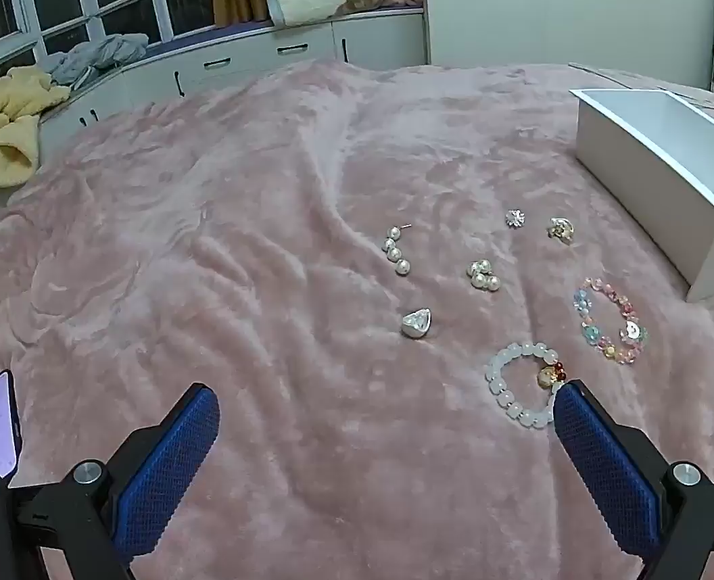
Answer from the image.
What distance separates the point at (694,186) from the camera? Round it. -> 26 cm.
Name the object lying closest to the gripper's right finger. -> a pale beaded bracelet
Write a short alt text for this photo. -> Pieces of jewelry lie on a fluffy blanket beside a white box, between two blue gripper fingers.
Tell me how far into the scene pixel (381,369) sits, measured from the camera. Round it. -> 28 cm.
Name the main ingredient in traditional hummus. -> chickpeas
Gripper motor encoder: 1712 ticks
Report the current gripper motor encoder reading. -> The gripper motor encoder reads 1712 ticks.
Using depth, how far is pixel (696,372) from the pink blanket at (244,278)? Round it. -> 38 cm.
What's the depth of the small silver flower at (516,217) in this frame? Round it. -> 39 cm.
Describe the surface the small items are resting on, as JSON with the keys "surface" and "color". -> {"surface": "plush blanket", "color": "pink"}
